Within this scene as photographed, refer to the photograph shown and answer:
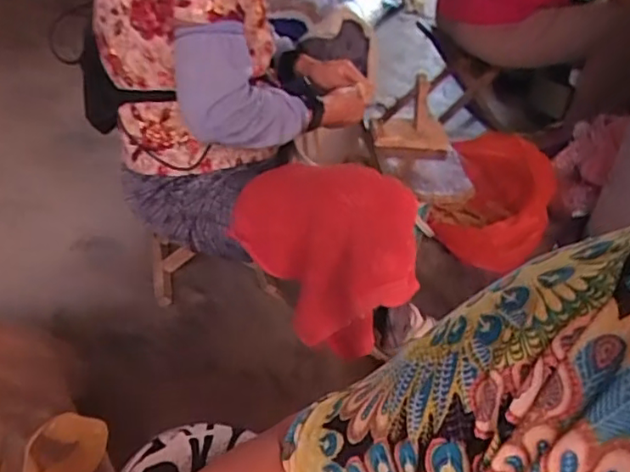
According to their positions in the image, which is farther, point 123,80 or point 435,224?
point 435,224

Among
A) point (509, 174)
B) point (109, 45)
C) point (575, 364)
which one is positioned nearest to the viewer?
point (575, 364)

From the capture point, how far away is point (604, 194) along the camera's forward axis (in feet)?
4.400

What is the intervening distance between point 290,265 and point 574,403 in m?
0.656

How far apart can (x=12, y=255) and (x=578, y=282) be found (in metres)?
1.253

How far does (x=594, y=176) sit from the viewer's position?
145.4 cm

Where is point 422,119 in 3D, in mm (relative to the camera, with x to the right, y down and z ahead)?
(213, -231, 1171)

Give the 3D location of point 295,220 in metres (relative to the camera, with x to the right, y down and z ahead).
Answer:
(-0.026, -0.022, 0.820)

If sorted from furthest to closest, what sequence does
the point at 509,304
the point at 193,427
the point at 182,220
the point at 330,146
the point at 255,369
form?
the point at 330,146
the point at 255,369
the point at 182,220
the point at 193,427
the point at 509,304

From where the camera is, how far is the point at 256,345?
1.117m

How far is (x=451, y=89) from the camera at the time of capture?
2006mm

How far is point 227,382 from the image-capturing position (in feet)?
3.551

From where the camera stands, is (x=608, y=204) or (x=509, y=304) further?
(x=608, y=204)

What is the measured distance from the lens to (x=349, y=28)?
4.280ft

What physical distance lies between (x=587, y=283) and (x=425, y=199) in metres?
0.834

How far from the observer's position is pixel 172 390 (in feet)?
3.452

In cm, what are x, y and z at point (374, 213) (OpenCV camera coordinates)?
(8.3, -3.1, 82.8)

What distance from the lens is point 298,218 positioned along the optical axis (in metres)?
0.819

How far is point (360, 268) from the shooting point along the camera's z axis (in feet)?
2.635

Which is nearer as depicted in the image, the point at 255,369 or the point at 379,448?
the point at 379,448

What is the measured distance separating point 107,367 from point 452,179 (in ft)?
2.269

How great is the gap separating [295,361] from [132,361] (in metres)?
0.296

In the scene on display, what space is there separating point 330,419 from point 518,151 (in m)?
1.364
